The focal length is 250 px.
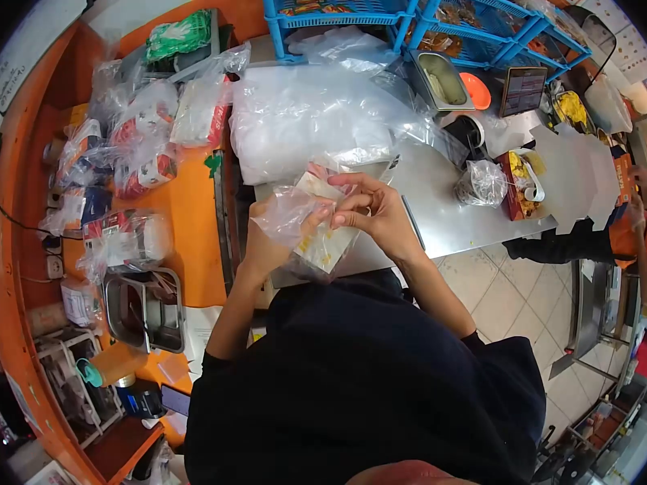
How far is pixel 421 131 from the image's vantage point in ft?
1.628

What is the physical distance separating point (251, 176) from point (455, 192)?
449 mm

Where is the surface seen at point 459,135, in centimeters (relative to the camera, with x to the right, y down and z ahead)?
(30.4, -24.5, 46.2)

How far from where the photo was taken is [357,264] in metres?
0.511

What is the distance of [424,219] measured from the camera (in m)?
0.543

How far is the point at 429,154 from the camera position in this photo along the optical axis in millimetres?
541

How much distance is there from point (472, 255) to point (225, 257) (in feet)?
4.656

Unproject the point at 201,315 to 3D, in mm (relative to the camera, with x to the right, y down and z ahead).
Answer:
(-290, 172, 523)

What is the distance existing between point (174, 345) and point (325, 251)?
542 millimetres

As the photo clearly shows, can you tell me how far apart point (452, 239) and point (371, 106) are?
1.149 feet

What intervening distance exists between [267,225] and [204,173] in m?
0.384

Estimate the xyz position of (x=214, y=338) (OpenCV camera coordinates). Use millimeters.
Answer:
(-172, 149, 342)

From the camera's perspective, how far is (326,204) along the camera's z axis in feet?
1.004

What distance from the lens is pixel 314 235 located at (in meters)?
0.346

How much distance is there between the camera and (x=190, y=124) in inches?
17.52

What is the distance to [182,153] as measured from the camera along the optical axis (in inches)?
19.86

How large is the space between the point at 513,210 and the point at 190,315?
2.760ft

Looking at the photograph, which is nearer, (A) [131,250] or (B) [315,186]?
(B) [315,186]

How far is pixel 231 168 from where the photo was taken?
22.48 inches
